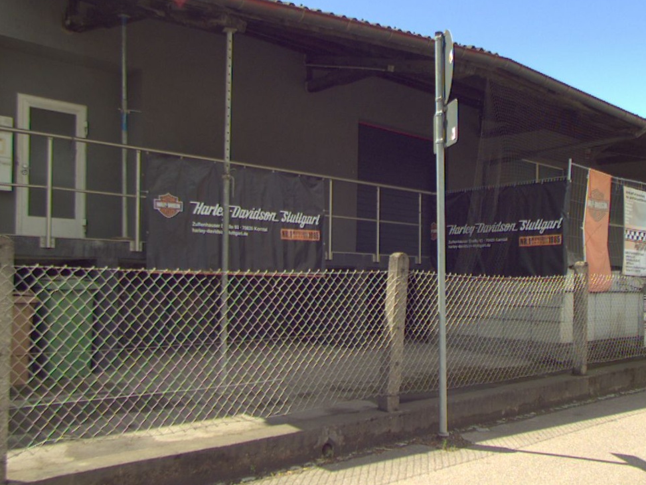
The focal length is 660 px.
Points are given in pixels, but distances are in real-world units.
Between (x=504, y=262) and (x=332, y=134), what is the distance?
12.9 ft

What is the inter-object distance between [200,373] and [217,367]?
40cm

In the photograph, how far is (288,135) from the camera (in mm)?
11354

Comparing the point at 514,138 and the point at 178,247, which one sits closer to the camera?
the point at 178,247

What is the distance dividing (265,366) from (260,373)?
0.44 meters

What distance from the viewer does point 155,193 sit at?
26.0ft

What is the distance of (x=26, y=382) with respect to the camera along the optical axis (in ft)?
22.2

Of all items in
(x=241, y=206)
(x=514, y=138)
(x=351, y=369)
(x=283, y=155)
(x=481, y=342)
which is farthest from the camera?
(x=514, y=138)

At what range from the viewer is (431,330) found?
11.1 m

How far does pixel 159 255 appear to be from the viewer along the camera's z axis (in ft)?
25.9

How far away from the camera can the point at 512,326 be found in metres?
9.93

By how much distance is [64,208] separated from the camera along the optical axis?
10.9m

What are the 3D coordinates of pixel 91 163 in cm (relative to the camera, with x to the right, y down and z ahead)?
(-334, -109, 967)

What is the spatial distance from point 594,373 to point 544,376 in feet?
2.78

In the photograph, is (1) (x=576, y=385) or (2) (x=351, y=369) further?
(2) (x=351, y=369)

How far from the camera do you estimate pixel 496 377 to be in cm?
770

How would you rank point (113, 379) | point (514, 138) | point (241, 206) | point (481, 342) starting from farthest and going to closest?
point (514, 138)
point (481, 342)
point (241, 206)
point (113, 379)

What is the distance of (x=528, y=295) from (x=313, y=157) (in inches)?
173

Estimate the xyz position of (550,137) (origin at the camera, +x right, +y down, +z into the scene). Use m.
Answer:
(5.80, -2.56, 16.80)

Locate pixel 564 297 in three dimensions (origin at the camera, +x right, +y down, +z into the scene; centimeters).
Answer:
(344, 76, 929)

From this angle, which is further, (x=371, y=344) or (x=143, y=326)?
(x=371, y=344)

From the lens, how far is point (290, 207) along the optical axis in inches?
363

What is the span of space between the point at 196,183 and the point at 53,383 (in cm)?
285
